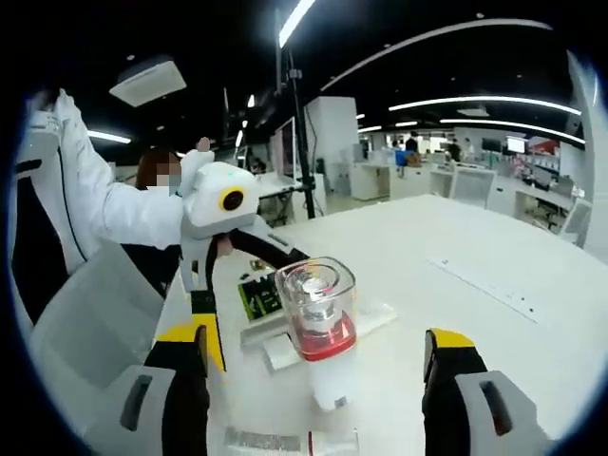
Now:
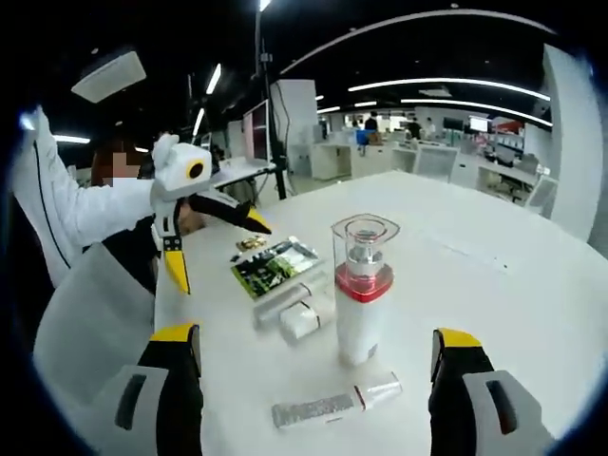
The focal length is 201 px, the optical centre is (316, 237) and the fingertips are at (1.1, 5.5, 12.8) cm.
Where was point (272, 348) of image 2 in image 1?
[253, 373]
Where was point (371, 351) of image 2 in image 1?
[339, 401]
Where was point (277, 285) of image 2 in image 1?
[276, 310]
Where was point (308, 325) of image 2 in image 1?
[290, 358]
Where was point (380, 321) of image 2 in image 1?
[345, 376]
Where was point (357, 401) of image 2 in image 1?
[306, 447]
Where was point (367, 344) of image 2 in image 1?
[332, 395]
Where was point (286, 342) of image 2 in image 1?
[267, 370]
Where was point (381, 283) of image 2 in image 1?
[340, 339]
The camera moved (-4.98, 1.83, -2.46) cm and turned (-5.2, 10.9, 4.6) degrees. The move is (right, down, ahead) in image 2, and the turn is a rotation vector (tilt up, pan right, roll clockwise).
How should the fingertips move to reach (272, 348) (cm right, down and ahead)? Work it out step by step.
In image 1: (253, 373)
Lens distortion: too large to triangulate
Depth ~ 22.3 cm
Right of the camera ~ -5.5 cm
Down from the camera ~ 14.1 cm
Offset = (right, down, depth) - fingertips = (-5.5, 14.1, 22.3) - (1.1, 5.5, 12.8) = (-6.6, 8.6, 9.5) cm
Would the fingertips close on that exact spot? no
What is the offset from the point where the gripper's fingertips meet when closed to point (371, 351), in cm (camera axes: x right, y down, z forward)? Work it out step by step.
In image 1: (339, 401)
Lens distortion: large, but it has little effect on this depth
Without the rotation = (339, 401) rotated by (5.2, -10.9, -4.6) degrees = (312, 371)
Shift in x = 312 - 371 = -59 px
Pixels from centre = 312 - 316 = -4 px
Depth = (focal length * move right - pixels from centre * move ahead) / shift = (201 * (-4.98) - (-4) * (-2.46)) / (-59) = (-1000.98 - 9.84) / (-59) = -1010.82 / (-59) = 17.1 cm
Right of the camera ~ 5.5 cm
Down from the camera ~ 11.3 cm
Offset = (right, down, depth) - fingertips = (5.5, 11.3, 17.1) - (1.1, 5.5, 12.8) = (4.4, 5.8, 4.3) cm
Would the fingertips close on that exact spot? no
